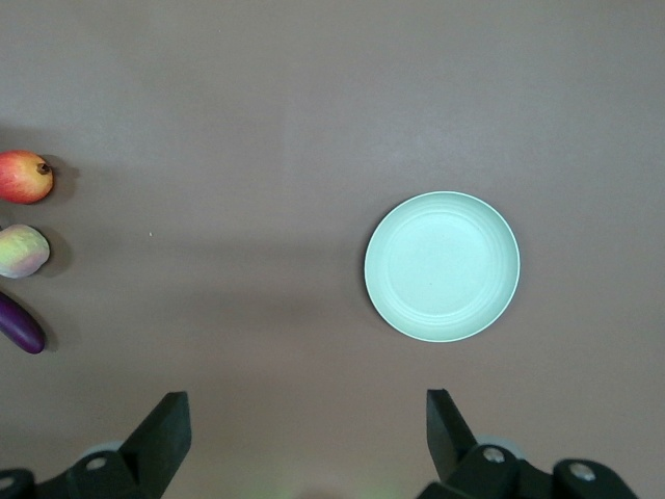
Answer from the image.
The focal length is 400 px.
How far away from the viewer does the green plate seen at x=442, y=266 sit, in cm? 60.8 cm, roughly.
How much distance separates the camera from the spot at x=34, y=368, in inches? Maybe 26.7 in.
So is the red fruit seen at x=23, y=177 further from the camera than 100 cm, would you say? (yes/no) no
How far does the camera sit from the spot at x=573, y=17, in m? Approximately 0.548 m.
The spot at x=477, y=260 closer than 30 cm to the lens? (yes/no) no
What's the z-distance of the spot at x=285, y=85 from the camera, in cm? Estimated at 58.5 cm.
